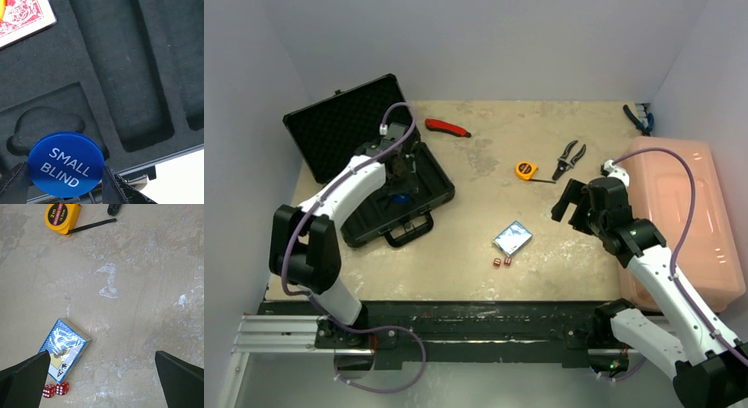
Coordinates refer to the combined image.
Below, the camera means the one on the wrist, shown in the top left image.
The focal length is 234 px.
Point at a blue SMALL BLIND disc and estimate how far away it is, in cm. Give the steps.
Position in the image: (65, 164)
Endpoints: (28, 165), (103, 165)
Apparent span = 103 - 28 = 75 px
Actual span ~ 4.7 cm
Distance from the camera = focal length * actual span / apparent span = 234 * 4.7 / 75 = 14.7 cm
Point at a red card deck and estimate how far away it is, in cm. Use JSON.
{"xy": [8, 24], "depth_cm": 15.0}
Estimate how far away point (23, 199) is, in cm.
12.6
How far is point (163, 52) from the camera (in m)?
0.158
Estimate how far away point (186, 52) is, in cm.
17.9
